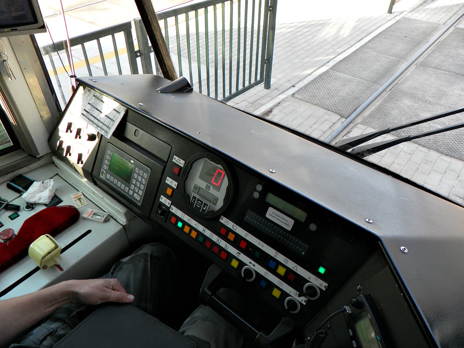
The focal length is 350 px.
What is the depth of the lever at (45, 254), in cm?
86.3
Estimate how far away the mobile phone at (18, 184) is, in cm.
108.1
